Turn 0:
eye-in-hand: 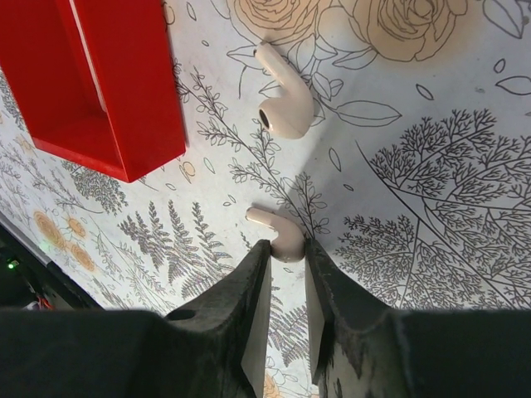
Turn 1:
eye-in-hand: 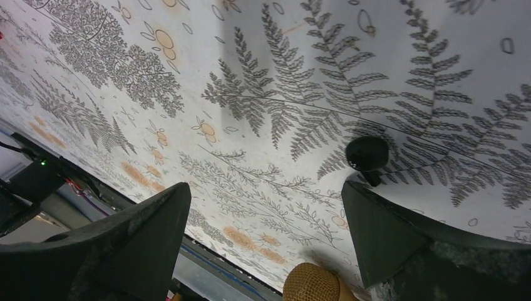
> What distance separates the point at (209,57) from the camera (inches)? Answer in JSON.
{"result_in": 5.3}
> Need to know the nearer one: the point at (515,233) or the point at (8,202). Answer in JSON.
{"result": "point at (515,233)"}
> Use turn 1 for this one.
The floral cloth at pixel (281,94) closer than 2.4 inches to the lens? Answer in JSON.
{"result": false}
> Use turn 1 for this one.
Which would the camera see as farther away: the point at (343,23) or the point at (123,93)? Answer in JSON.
{"result": "point at (123,93)"}
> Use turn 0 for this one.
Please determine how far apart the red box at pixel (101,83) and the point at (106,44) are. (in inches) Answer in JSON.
{"result_in": 0.5}
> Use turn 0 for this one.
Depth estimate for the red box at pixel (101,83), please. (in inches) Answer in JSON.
{"result_in": 4.7}
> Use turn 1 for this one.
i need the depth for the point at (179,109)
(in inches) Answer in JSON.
{"result_in": 7.0}
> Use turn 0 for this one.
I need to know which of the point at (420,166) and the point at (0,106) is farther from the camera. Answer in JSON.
{"result": "point at (0,106)"}
